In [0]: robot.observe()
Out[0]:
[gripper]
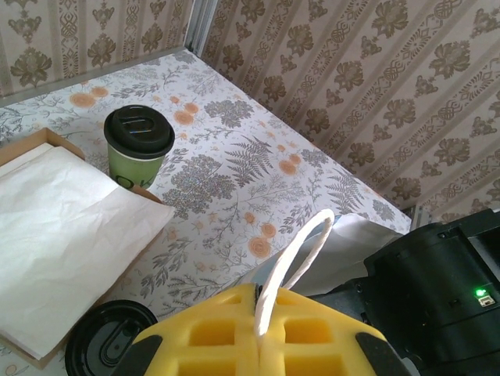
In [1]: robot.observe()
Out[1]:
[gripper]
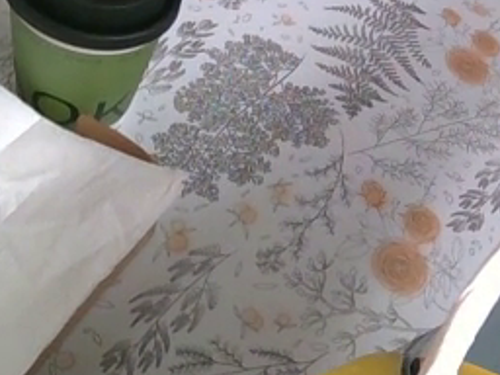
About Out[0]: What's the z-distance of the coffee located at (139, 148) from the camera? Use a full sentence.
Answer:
The range from the camera to the coffee located at (139, 148) is 377 mm.
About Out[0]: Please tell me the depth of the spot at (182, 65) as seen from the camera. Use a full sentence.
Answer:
The distance between the camera and the spot at (182, 65) comes out to 732 mm.
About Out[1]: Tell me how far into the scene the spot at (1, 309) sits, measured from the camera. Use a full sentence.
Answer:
The spot at (1, 309) lies at roughly 365 mm from the camera.
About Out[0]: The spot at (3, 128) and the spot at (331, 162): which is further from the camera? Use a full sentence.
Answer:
In terms of distance to the camera, between the spot at (3, 128) and the spot at (331, 162) the larger belongs to the spot at (331, 162).
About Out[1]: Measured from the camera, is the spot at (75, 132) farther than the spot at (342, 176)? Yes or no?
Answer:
No.
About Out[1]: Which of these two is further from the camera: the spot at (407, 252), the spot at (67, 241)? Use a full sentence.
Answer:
Of the spot at (407, 252) and the spot at (67, 241), the one with the larger depth is the spot at (407, 252).
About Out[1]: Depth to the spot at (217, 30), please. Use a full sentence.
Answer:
The camera sees the spot at (217, 30) at a depth of 566 mm.
